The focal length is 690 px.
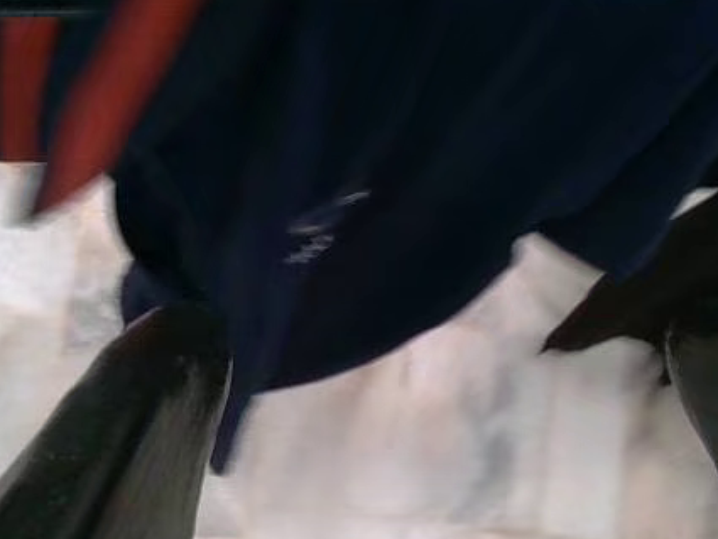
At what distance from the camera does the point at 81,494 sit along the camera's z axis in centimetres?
5.8

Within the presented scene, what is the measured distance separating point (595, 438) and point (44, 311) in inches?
28.04

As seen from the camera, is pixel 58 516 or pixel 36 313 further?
pixel 36 313

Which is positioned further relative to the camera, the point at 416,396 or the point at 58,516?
the point at 416,396

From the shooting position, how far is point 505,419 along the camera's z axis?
2.867ft

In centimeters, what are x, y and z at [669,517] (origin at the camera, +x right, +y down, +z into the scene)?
(40.1, 32.0, 87.1)

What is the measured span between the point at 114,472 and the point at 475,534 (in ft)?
2.691

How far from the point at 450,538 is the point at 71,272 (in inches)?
22.01

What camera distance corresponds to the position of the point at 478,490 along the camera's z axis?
82.9cm

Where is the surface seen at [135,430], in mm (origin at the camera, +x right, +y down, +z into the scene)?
(-21, 15, 65)

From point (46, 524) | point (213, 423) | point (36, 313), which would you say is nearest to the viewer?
point (46, 524)

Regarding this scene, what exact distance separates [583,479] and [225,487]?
451mm

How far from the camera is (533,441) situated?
2.855 ft

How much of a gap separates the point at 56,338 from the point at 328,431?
341 mm

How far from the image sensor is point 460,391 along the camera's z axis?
2.875 feet

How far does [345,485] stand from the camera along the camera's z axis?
0.794 m

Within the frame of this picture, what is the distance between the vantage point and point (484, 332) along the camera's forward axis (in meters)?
0.920

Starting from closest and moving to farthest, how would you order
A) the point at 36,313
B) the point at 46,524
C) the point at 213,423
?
the point at 46,524, the point at 213,423, the point at 36,313

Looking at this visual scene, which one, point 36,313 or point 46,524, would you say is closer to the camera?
point 46,524

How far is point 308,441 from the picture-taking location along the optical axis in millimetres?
806

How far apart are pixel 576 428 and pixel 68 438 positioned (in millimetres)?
908

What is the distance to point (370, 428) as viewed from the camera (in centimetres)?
83.0

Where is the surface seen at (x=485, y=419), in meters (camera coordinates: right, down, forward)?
(0.162, 0.193, 0.868)
